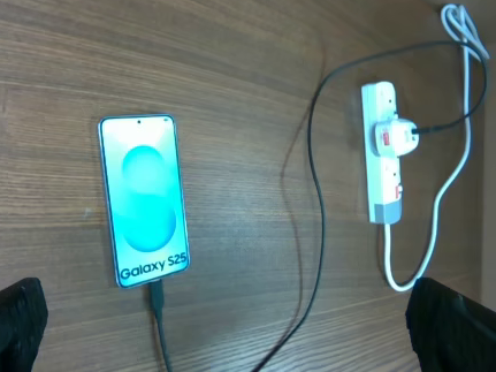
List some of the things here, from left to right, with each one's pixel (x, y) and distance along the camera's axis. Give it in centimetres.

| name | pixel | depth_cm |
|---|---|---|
| smartphone | [139, 156] | 32.8 |
| black charging cable | [155, 289] | 33.9 |
| white power strip | [384, 186] | 53.7 |
| white plug | [396, 137] | 50.1 |

